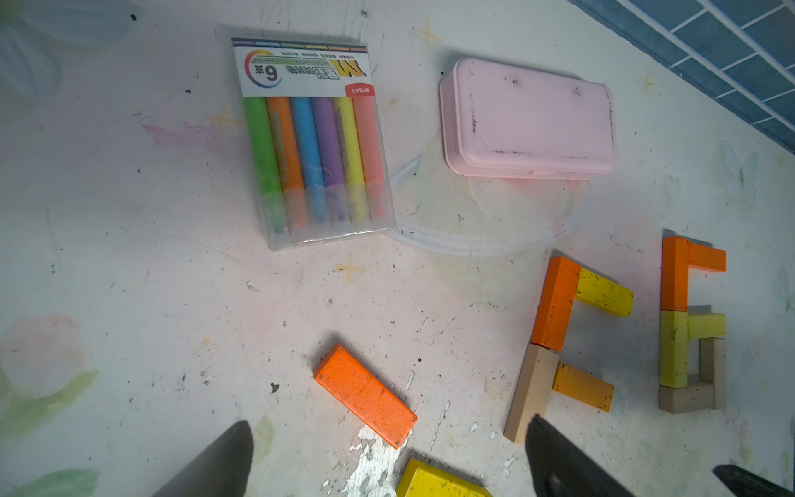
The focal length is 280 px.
In this image, the depth of the orange block @ <343, 377> is roughly 20.9 cm.
Between the orange bar @ <675, 244> and the yellow block @ <600, 292>, the more distant from the lens is the orange bar.
Based on the photo, the length of the orange block @ <343, 377> is estimated at 9.1 cm.
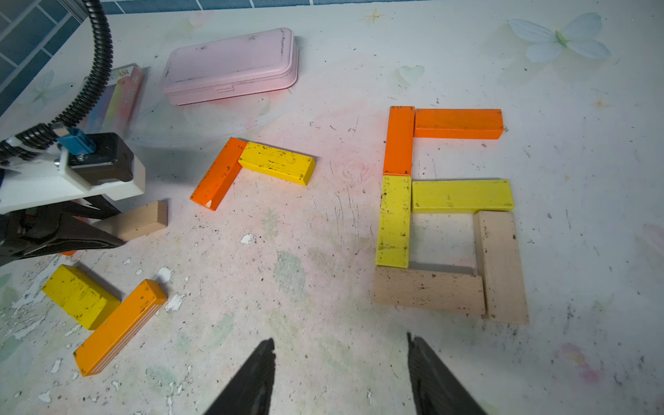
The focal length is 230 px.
In this image, the depth of the orange block @ <104, 343> is roughly 22.5 cm.
Between the pink case and the orange bar @ <478, 124>, the more distant from the lens is the pink case.
Based on the photo, the length of the pink case is estimated at 20.3 cm.
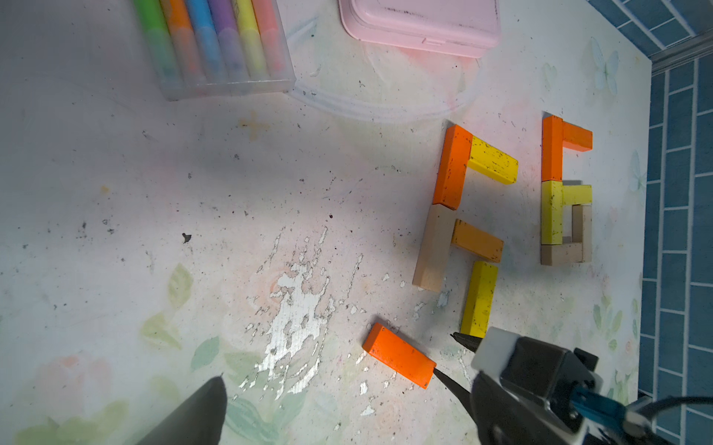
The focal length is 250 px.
In this image, the depth of the orange bar @ <553, 132> is roughly 36.7 cm.
Between the orange block @ <387, 348> and the yellow block @ <488, 161>, the more distant from the lens is the yellow block.
